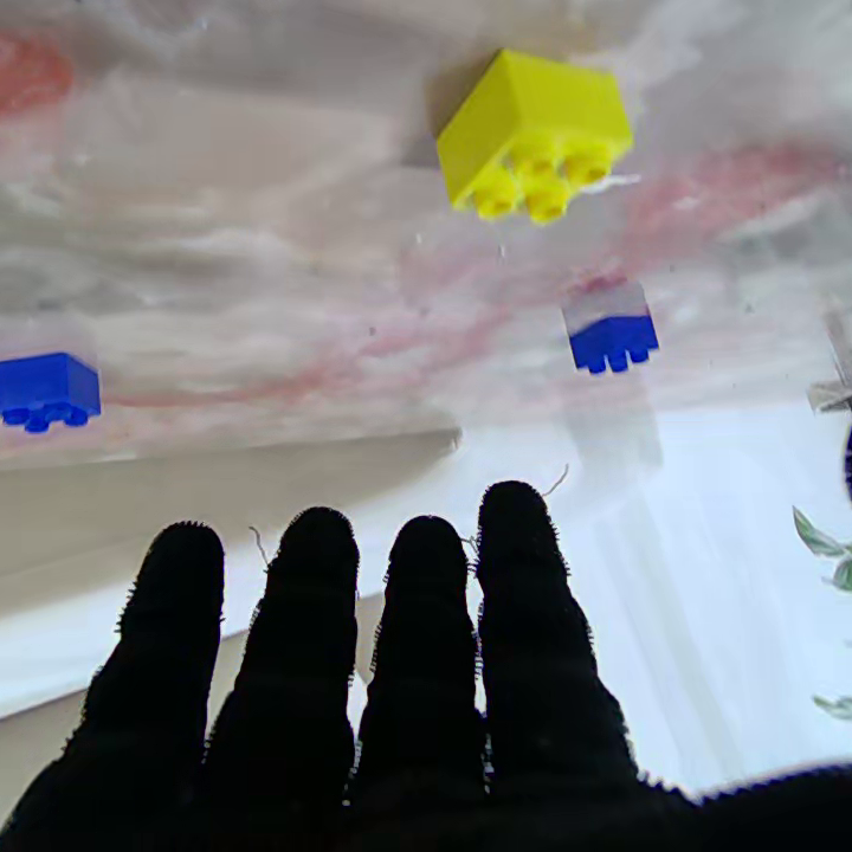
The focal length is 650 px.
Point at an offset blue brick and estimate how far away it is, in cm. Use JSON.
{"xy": [45, 386], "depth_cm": 24.6}
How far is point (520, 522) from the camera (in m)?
0.123
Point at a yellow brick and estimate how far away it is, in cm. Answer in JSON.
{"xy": [535, 140], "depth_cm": 14.2}
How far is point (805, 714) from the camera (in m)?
0.647
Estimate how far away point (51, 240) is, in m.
0.175
